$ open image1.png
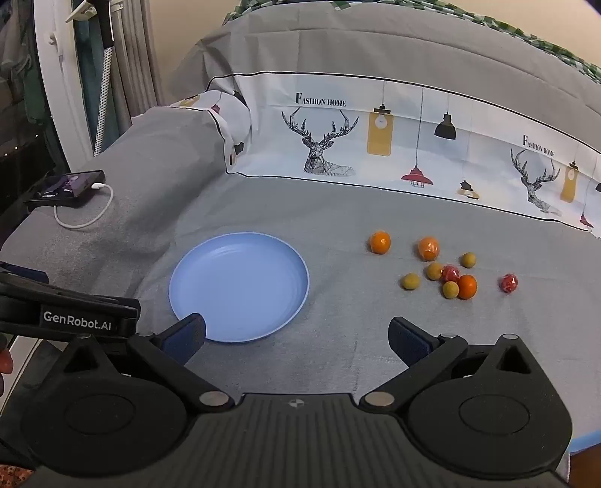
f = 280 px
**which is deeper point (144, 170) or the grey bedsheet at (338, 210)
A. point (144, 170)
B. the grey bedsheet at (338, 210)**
B.

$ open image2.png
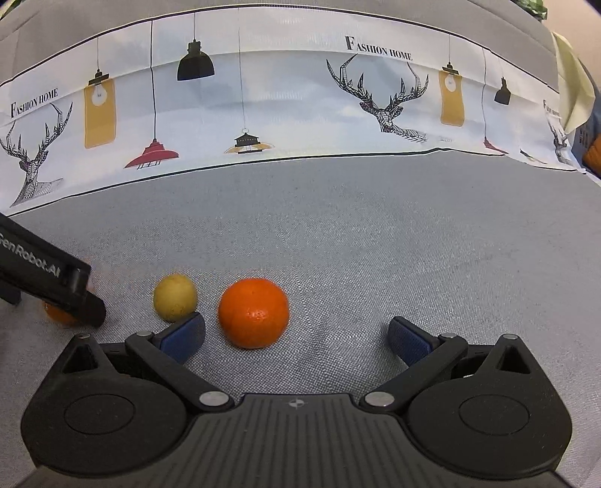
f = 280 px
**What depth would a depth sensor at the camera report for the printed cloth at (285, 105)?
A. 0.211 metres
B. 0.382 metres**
B.

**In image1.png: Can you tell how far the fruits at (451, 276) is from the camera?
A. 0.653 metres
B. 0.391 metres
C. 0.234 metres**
B.

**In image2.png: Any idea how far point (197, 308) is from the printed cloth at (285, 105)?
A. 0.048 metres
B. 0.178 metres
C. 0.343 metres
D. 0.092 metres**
C.

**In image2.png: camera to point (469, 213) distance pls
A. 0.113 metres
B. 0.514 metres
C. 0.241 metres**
C.

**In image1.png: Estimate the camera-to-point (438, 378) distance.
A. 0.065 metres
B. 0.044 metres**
A.

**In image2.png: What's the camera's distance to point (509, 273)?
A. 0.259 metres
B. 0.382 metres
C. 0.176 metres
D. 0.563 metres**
C.

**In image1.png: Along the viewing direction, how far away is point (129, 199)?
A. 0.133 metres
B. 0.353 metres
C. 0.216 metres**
B.

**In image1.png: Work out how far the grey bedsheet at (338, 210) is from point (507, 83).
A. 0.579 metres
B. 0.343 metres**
A.

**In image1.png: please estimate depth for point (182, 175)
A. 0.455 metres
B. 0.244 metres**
A.

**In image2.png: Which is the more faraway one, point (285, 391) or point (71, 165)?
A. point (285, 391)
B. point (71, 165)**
B.

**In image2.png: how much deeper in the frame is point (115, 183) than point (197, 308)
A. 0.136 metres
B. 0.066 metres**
A.

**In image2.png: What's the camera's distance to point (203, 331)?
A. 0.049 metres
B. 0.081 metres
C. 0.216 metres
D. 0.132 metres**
D.

